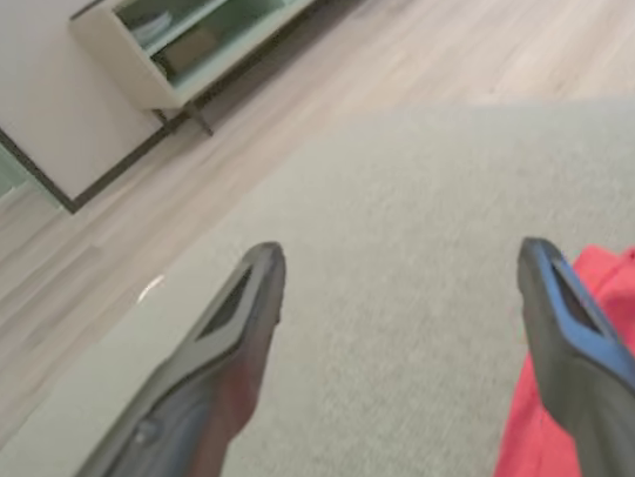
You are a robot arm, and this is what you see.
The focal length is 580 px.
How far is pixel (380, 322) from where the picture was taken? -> about 12.0 inches
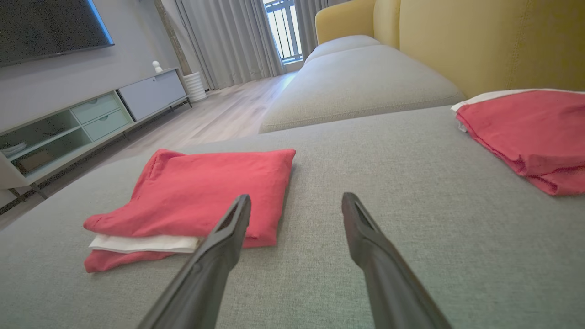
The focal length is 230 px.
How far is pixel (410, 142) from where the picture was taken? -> about 11.2 inches
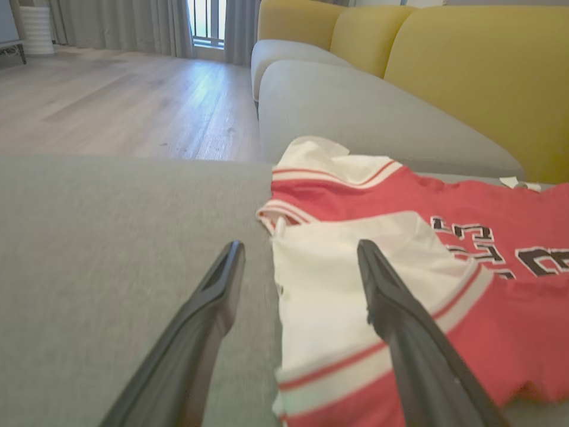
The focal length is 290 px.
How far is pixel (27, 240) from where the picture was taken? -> about 7.7 inches
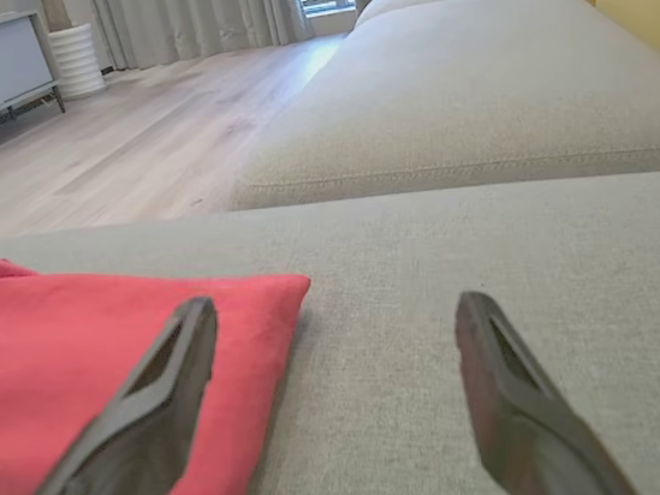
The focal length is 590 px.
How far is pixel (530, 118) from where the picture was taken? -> about 24.0 inches
